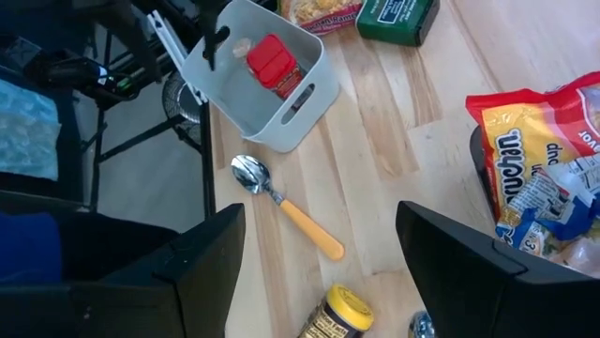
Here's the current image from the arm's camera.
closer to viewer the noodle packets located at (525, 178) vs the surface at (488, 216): The noodle packets located at (525, 178).
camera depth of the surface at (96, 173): 81.8 in.
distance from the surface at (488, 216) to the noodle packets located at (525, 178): 3.0 in.
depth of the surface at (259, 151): 16.9 in.
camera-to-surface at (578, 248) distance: 6.9 in.
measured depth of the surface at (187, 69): 17.6 in.
